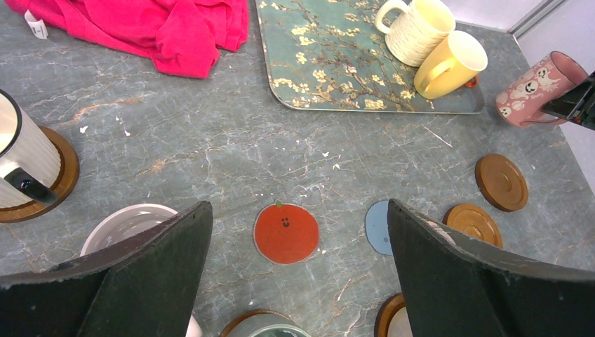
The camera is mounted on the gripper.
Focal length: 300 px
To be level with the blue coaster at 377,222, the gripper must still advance 13.7 cm.
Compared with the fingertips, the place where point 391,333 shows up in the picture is lower.
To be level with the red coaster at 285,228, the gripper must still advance 11.1 cm.
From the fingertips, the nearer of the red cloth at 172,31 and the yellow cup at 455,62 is the red cloth.
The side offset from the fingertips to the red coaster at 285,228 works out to 1.9 cm to the left.
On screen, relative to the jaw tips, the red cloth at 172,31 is higher.
